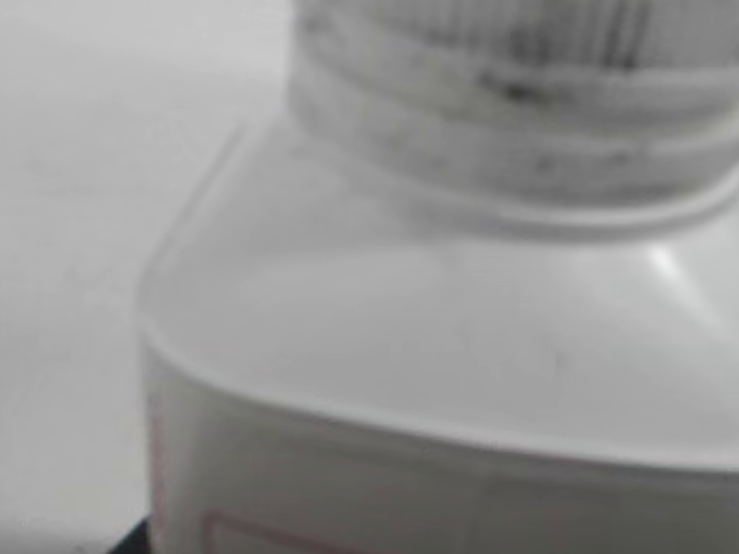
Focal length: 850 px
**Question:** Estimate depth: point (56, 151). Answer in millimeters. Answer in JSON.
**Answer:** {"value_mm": 275}

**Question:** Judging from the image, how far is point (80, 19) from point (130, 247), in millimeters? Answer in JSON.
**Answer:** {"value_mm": 189}

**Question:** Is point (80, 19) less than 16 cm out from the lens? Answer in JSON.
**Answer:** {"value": false}

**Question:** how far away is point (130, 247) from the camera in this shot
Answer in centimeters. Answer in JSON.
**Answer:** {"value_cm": 23.5}

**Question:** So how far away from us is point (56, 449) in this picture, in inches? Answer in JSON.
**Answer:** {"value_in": 6.5}

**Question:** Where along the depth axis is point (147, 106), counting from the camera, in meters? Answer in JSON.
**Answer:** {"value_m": 0.318}

